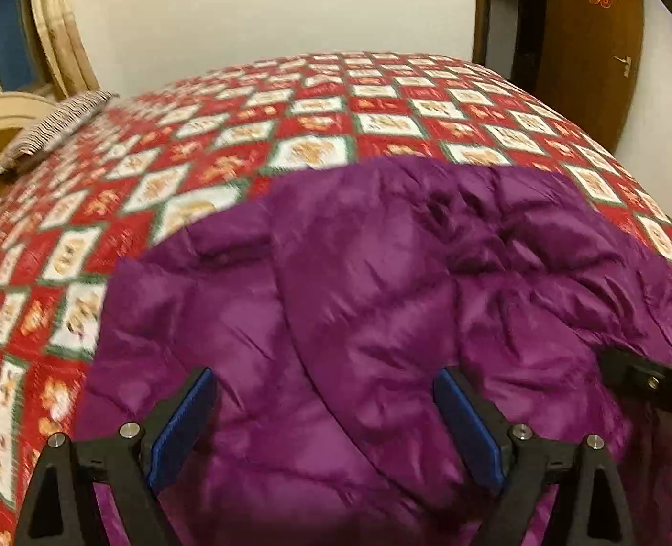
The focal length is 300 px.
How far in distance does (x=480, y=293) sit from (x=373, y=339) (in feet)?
0.224

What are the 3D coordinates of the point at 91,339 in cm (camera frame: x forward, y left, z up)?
(16.9, 19.3, -5.1)

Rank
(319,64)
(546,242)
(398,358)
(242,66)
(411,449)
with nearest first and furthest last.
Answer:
(411,449) → (398,358) → (546,242) → (319,64) → (242,66)

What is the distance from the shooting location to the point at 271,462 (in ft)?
0.318

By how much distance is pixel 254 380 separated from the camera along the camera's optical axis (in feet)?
0.381

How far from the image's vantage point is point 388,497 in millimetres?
88

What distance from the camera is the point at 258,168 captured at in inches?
10.96

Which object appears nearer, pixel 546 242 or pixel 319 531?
pixel 319 531

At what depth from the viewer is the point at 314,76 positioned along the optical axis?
0.549 metres

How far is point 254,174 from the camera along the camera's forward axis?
0.888 ft

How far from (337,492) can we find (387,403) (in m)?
0.042

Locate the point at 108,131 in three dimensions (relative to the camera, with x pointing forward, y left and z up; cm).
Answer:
(53.0, 58.4, 38.0)

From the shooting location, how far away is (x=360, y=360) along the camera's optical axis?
119mm

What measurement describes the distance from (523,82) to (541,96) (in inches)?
54.90

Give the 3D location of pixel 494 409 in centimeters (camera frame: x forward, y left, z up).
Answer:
(7.5, -5.0, -4.2)

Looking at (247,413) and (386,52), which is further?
(386,52)

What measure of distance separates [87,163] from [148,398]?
580 mm

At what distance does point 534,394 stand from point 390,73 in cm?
69.3

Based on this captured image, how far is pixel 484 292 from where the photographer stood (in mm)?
145

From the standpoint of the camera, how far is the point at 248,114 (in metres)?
0.400

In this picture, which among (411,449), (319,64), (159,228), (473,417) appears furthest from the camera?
(319,64)

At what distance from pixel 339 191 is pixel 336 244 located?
0.146ft

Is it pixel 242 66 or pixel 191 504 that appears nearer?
pixel 191 504
